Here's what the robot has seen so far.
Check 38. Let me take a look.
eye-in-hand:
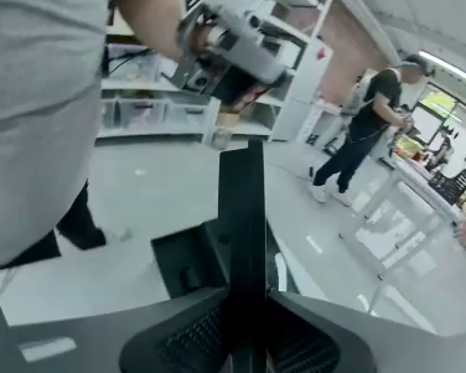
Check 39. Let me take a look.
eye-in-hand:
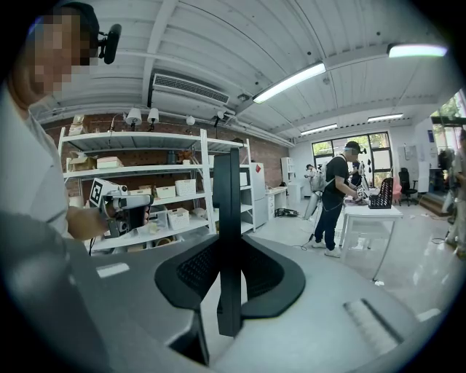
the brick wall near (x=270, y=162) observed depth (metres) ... 4.00
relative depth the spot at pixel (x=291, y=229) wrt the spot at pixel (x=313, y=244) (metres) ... 0.69
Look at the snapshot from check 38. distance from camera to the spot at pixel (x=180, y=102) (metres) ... 1.67
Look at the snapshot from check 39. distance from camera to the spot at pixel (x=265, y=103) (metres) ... 2.20
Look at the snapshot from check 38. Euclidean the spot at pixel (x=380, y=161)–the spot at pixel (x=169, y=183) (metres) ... 5.31
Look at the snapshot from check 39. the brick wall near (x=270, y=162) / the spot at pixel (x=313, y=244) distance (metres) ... 3.14
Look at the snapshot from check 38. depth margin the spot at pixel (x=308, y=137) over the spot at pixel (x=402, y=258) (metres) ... 2.17
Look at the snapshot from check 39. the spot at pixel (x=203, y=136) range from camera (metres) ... 1.58
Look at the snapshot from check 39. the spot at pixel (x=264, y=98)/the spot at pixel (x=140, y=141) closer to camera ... spot at pixel (x=140, y=141)
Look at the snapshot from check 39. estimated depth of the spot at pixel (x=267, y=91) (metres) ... 1.37
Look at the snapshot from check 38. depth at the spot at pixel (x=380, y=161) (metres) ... 4.22
